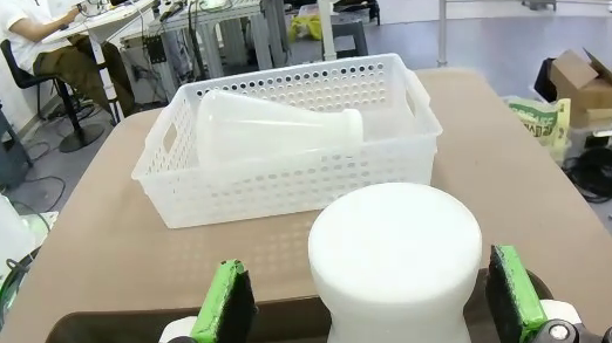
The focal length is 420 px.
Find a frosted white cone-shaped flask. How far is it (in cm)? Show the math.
Position in the image: (239, 127)
Endpoints: (197, 128), (362, 128)
Size in the image = 362 - 197 = 165 px
Actual size ≈ 16.8 cm
Depth = focal length × actual size / size in the image = 420 × 16.8 / 165 = 42.8 cm
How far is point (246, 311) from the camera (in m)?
0.127
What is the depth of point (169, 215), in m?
0.385
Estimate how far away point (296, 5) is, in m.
3.857
